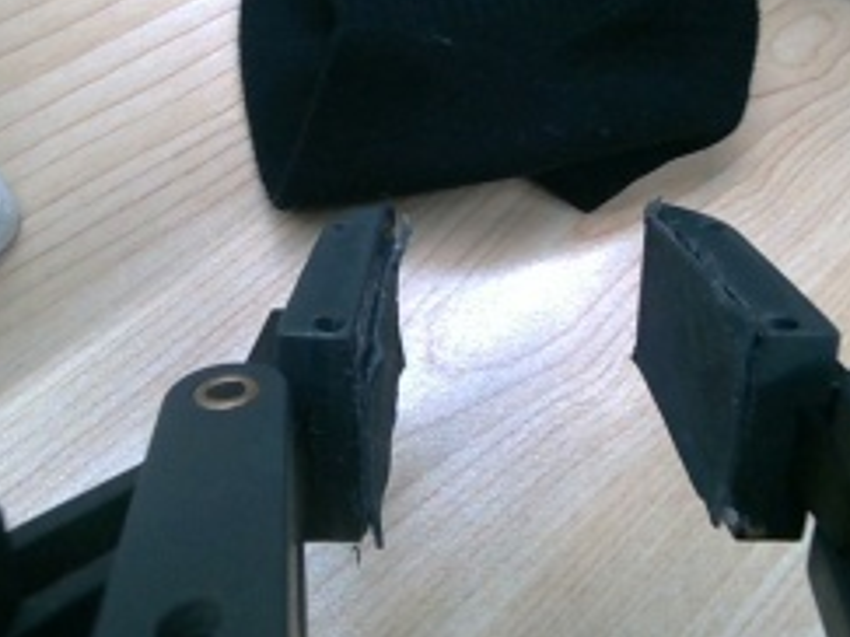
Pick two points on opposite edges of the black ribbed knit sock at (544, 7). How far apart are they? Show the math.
Real size ~ 11.7 cm
Opposite edges: (243, 7), (753, 7)
Size in pixels = 753 - 243 = 510 px
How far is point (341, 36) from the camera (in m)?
0.14
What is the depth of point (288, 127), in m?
0.16
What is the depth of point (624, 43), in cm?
16.9
